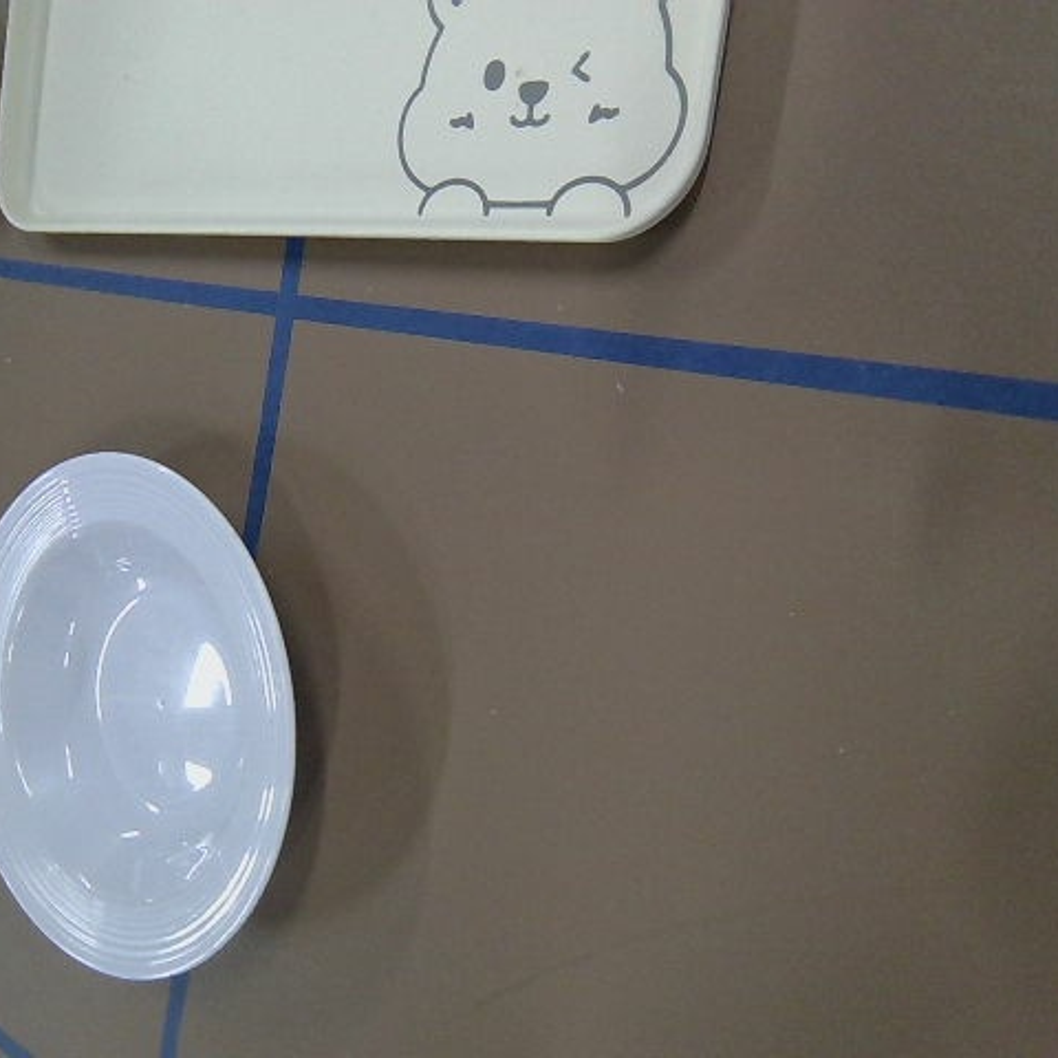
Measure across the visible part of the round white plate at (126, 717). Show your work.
Actual size ≈ 22.0 cm
Opposite edges: (125, 455), (125, 977)
Size in pixels = 977 − 455 = 522 px
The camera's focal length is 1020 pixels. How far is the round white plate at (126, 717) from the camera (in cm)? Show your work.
Distance = focal length × actual size ÷ size in pixels = 1020 × 22.0 ÷ 522 = 43.0 cm
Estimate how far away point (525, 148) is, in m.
0.36
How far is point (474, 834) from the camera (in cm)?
37.3
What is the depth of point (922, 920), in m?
0.29
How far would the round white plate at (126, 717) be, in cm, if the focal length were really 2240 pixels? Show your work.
Distance = focal length × actual size ÷ size in pixels = 2240 × 22.0 ÷ 522 = 94.4 cm
